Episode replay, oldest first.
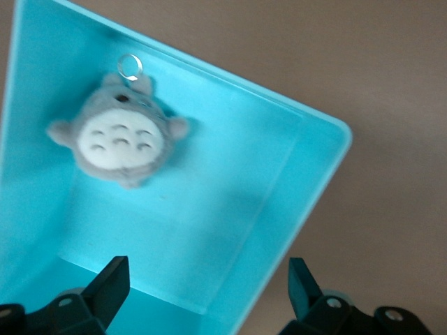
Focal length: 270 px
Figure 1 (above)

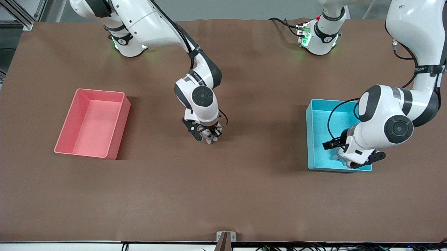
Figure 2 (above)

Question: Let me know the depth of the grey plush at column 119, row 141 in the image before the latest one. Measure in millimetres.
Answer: 235 millimeters

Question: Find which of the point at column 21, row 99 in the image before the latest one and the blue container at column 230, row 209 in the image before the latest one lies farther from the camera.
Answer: The blue container at column 230, row 209 in the image before the latest one

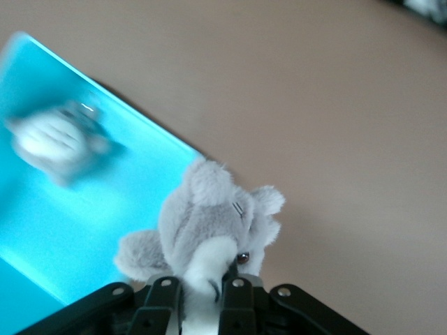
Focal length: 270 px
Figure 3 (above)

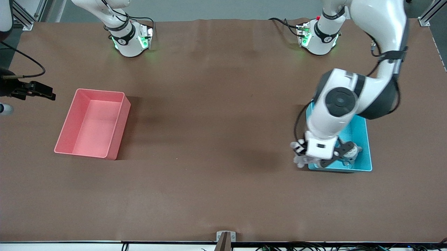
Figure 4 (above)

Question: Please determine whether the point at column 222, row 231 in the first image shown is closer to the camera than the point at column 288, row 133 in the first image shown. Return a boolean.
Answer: False

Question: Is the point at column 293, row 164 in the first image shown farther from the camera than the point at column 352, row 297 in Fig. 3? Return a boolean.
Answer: False

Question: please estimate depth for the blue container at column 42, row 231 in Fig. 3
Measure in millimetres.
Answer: 402 millimeters

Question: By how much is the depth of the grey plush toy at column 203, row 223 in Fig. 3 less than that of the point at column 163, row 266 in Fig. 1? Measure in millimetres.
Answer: 222 millimeters

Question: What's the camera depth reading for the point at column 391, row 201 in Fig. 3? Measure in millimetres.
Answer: 366 millimeters

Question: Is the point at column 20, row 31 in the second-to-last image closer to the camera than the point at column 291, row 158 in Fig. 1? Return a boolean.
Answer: False

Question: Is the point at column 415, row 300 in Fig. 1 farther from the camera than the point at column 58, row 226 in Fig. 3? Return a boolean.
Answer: False

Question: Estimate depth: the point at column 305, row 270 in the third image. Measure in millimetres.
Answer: 378 millimeters

